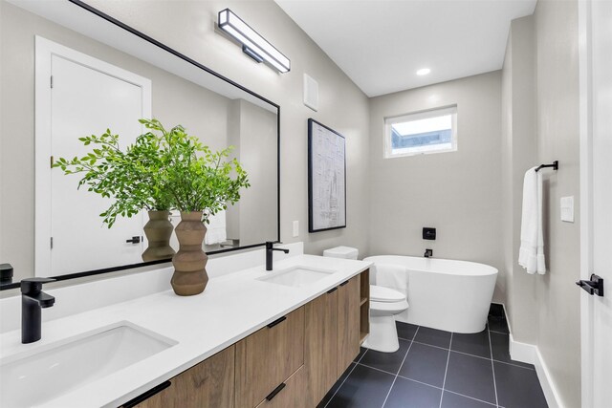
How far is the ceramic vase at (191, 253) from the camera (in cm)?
118.6
